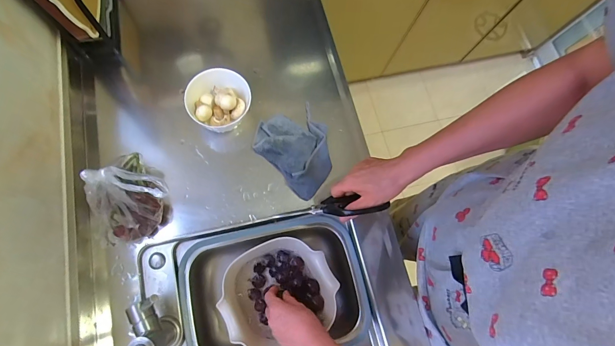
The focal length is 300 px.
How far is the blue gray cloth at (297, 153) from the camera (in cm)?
60.3
